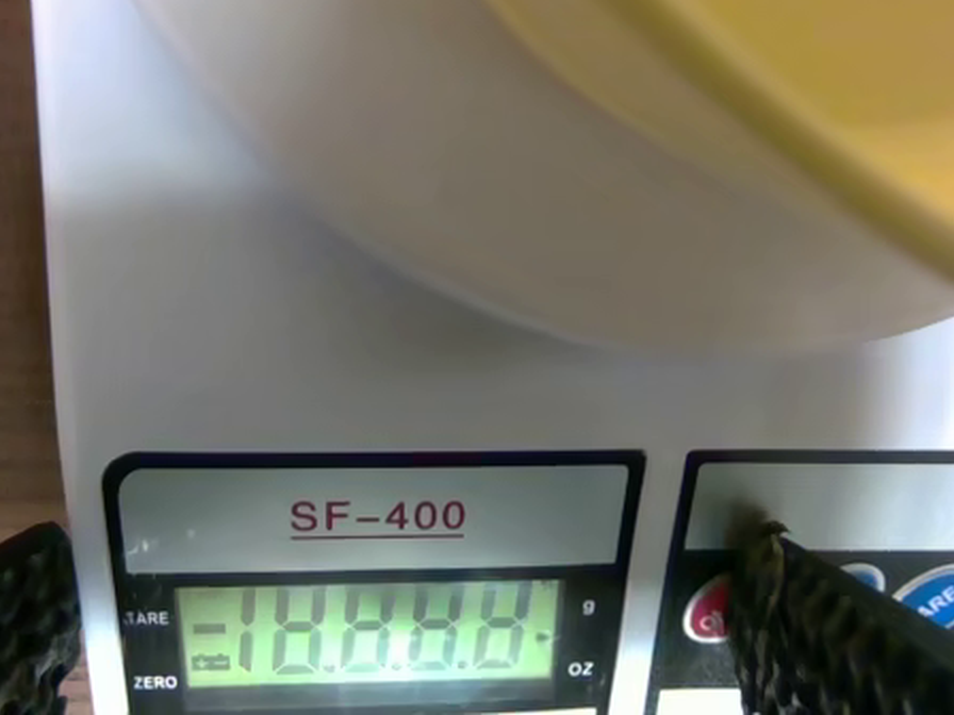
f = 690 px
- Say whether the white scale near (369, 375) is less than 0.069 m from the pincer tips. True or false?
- true
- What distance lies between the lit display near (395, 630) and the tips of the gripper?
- 0.7 cm
